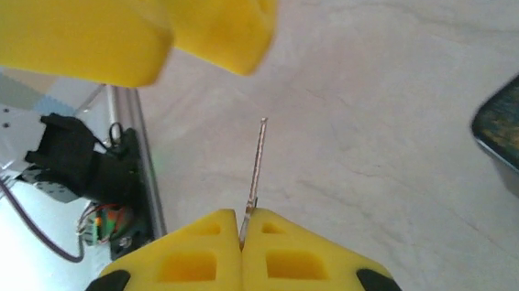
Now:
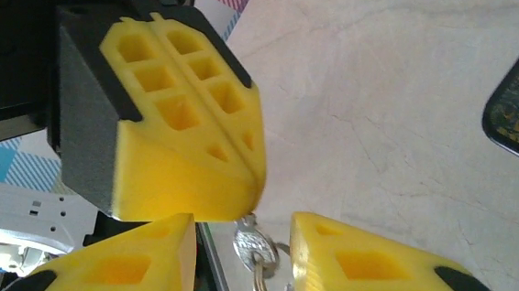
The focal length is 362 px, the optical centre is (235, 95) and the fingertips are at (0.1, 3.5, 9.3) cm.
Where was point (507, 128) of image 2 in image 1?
[493, 131]
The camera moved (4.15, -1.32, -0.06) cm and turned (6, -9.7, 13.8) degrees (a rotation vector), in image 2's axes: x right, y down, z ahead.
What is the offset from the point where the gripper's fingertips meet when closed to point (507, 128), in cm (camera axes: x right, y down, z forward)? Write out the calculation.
In image 1: (493, 131)
Lens distortion: small
With the camera's turn undone = (493, 131) rotated by (-6, 9.7, -13.8) degrees = (608, 97)
Parallax in x = 608 - 507 = 101 px
Pixels from centre = 608 - 235 = 373 px
Depth = (focal length * move right - pixels from centre * move ahead) / parallax = (362 * 4.15 - 373 * (-0.06)) / 101 = (1502.3 - (-22.38)) / 101 = 1524.68 / 101 = 15.1 cm
Right of the camera = (x - centre x) * depth / focal length = (507 - 235) * 15.1 / 362 = 11.3 cm
Down from the camera = (y - centre y) * depth / focal length = (128 - 95) * 15.1 / 362 = 1.4 cm
From the fingertips = (right, down, depth) - fingertips = (11.3, 1.4, 15.1) - (0.1, 3.5, 9.3) = (11.2, -2.1, 5.8) cm
Between the fingers? no
